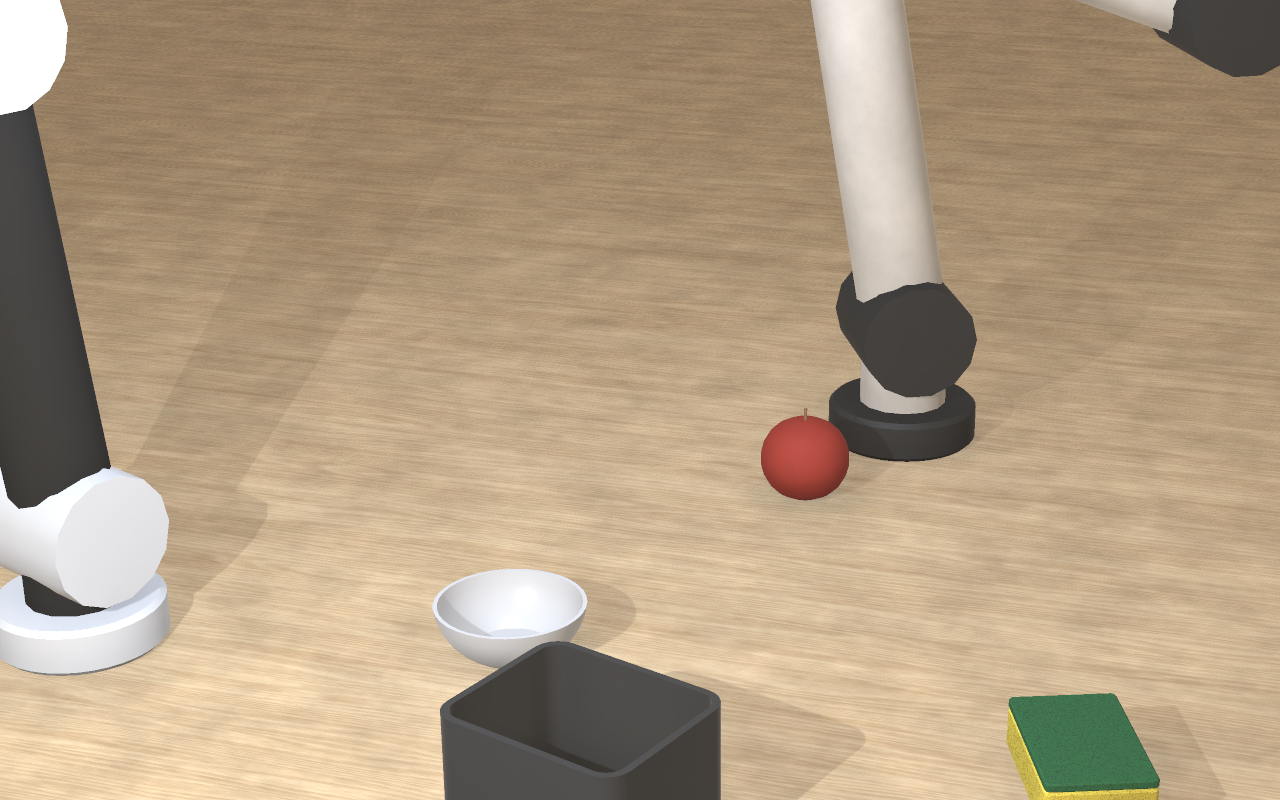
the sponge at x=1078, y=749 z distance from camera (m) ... 1.35
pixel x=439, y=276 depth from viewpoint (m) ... 2.35
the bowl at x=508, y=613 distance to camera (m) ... 1.58
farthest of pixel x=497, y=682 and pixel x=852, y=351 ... pixel x=852, y=351
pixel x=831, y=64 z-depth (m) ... 1.77
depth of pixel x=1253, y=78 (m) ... 3.15
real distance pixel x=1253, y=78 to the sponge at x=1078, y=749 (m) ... 2.02
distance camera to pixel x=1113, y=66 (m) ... 3.23
